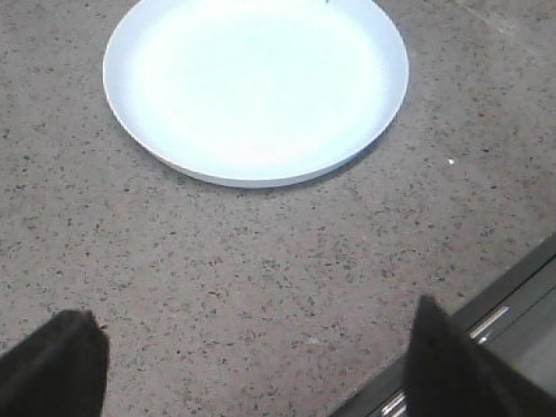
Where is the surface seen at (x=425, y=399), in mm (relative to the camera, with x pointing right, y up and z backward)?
(25, -33, -110)

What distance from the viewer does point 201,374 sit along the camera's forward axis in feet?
0.97

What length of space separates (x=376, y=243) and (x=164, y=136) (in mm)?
136

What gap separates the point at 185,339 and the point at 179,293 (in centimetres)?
2.5

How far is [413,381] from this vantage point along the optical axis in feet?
0.38

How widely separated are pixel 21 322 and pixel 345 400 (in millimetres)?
161

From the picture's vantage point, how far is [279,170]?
0.36m

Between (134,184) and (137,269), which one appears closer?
(137,269)

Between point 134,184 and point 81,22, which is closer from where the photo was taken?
point 134,184

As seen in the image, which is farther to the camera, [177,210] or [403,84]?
[403,84]

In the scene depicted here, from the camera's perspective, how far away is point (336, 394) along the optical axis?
29.3cm

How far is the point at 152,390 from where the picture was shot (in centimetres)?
29.2

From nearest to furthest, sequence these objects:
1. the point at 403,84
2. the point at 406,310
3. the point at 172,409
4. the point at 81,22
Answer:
the point at 172,409 < the point at 406,310 < the point at 403,84 < the point at 81,22

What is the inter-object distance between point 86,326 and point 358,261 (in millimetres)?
237

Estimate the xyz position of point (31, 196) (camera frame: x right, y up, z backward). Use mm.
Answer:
(-137, 7, -352)

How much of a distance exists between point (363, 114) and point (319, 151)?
0.129ft

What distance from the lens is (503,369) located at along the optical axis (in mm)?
93

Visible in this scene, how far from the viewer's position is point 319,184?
1.178ft

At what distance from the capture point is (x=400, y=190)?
0.36 meters

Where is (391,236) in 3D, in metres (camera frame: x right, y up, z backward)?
(0.060, -0.015, -0.341)

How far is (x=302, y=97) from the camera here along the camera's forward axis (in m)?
0.39

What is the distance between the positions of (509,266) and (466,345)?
251 millimetres

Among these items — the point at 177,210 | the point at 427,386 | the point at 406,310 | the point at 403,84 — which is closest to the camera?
the point at 427,386
